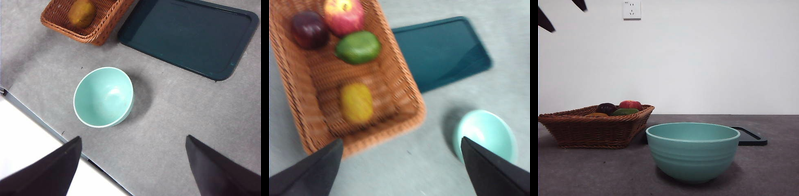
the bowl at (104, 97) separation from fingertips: 27.8 cm.
